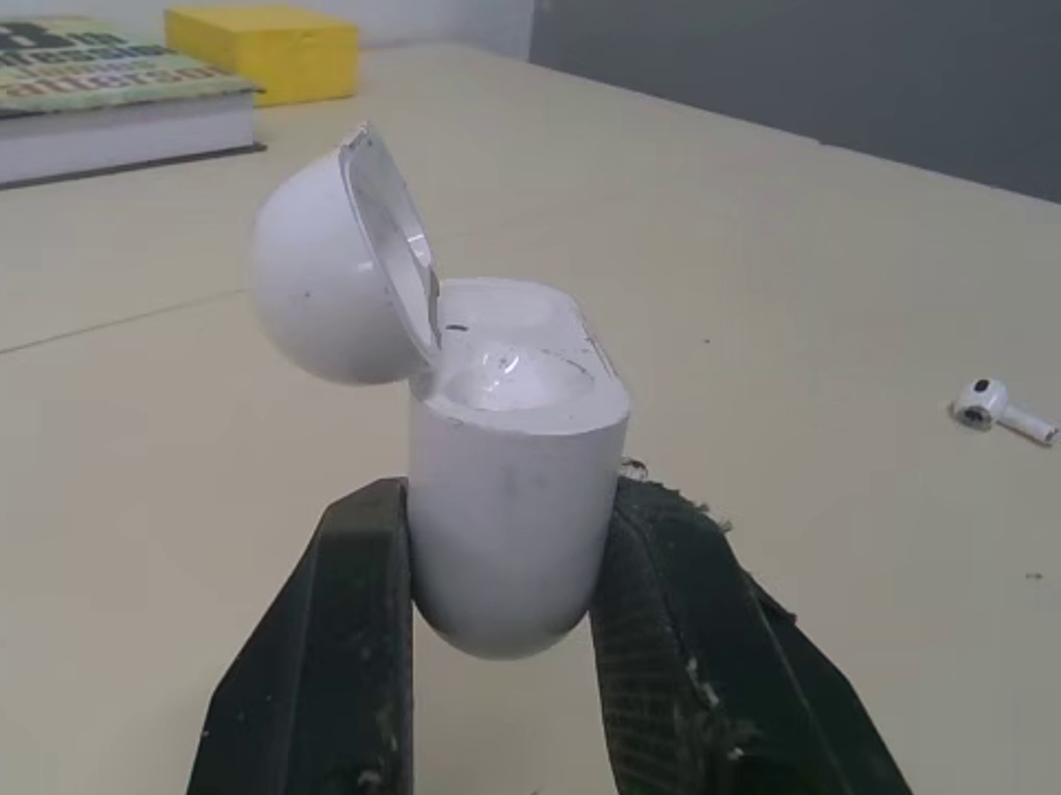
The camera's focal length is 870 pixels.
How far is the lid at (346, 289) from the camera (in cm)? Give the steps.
True span ≈ 2.1 cm
Endpoints: (305, 167), (378, 383)
Span in pixels = √((378 - 305)² + (383 - 167)²) = 228 px
Depth = focal length · true span / span in pixels = 870 · 2.1 / 228 = 8.0 cm
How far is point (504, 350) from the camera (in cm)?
8.2
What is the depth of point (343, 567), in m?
0.07
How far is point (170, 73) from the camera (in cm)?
49.9
